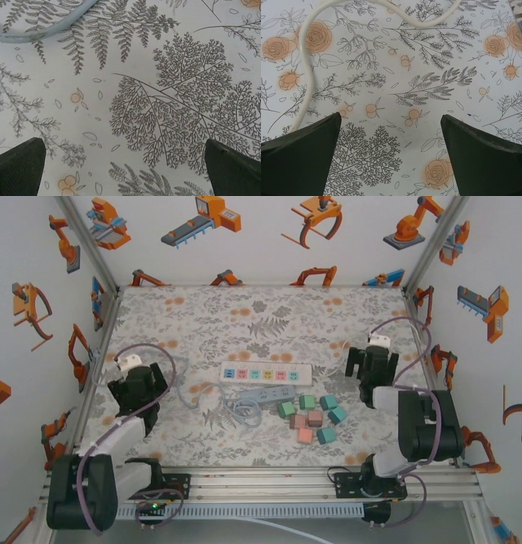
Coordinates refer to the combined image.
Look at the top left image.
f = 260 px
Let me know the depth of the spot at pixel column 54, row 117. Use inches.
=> roughly 7.9 in
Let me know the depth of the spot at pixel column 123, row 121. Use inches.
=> roughly 7.7 in
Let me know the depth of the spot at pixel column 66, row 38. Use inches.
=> roughly 8.5 in
